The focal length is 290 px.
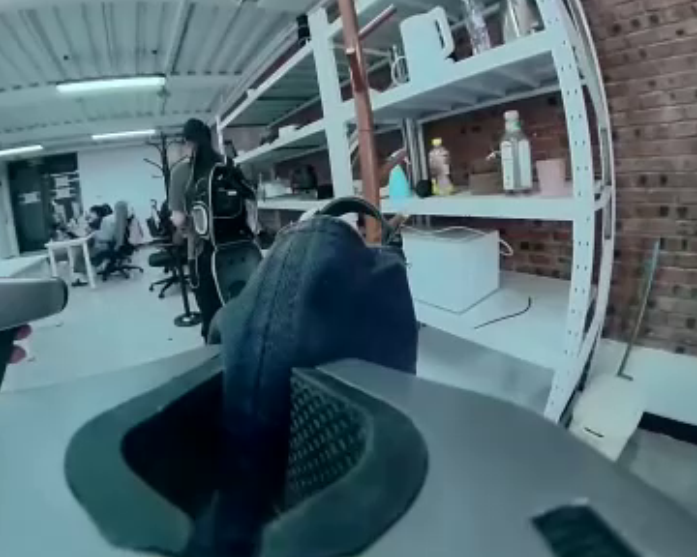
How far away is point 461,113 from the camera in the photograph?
140.7cm

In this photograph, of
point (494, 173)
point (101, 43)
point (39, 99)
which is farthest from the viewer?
point (39, 99)

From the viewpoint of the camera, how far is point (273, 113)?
242.0cm

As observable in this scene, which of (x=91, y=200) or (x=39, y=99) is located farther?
(x=91, y=200)

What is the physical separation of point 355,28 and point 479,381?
150.3cm

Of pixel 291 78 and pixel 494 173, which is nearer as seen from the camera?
pixel 494 173

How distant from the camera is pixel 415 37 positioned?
2.792 ft

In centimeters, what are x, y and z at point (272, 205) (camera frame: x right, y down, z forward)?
(-51.9, -49.7, 193.4)

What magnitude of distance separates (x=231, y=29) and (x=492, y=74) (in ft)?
9.47

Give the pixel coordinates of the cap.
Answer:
(306, 298)

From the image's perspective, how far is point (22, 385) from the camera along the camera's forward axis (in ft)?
4.11

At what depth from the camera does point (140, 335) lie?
2.13 meters

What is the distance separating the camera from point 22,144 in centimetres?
253.6

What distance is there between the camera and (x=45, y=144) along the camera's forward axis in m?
2.79

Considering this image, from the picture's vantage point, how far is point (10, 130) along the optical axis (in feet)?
7.58

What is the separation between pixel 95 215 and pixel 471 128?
5.00m

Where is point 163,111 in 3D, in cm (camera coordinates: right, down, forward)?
(-302.6, -277.8, 366.6)

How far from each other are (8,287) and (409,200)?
112.3 centimetres
